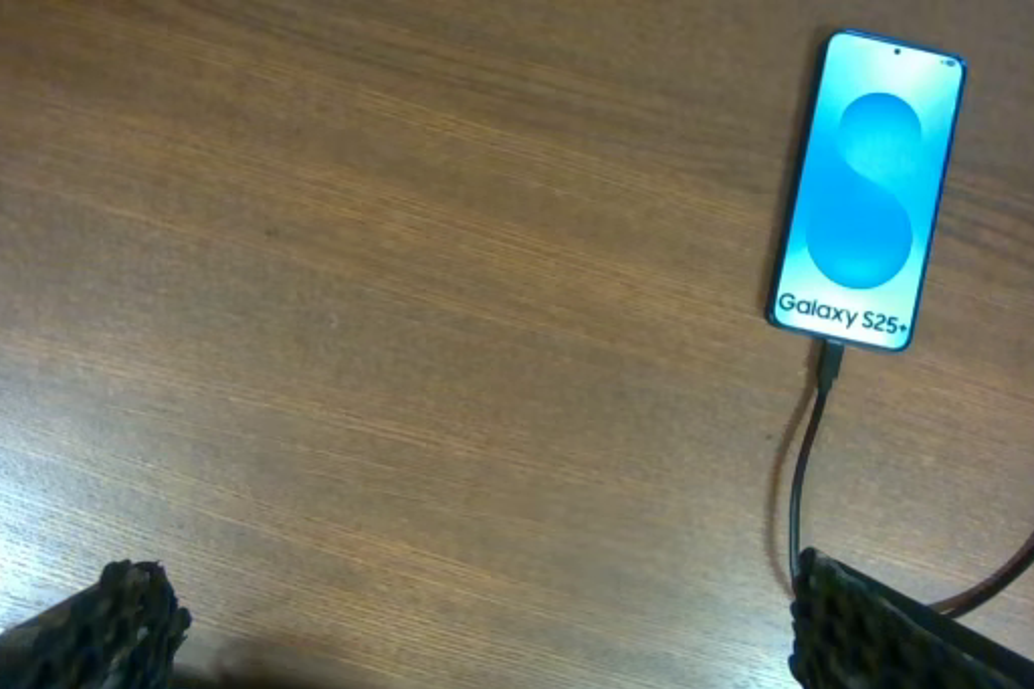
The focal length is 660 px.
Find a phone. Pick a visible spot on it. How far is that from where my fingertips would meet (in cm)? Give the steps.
Where the fingertips would meet: pixel (485, 597), depth: about 9.5 cm
Phone: pixel (887, 97), depth: about 33.5 cm
Forward = object depth - fingertip depth = 33.5 - 9.5 = 24.0 cm
Right of the fingertips: about 20.5 cm
Down from the fingertips: about -17.1 cm
Distance = sqrt(forward^2 + right^2 + down^2) = sqrt(24.0^2 + 20.5^2 + (-17.1)^2) = 35.9 cm
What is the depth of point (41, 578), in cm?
31.9
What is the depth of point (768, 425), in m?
0.34
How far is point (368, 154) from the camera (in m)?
0.33
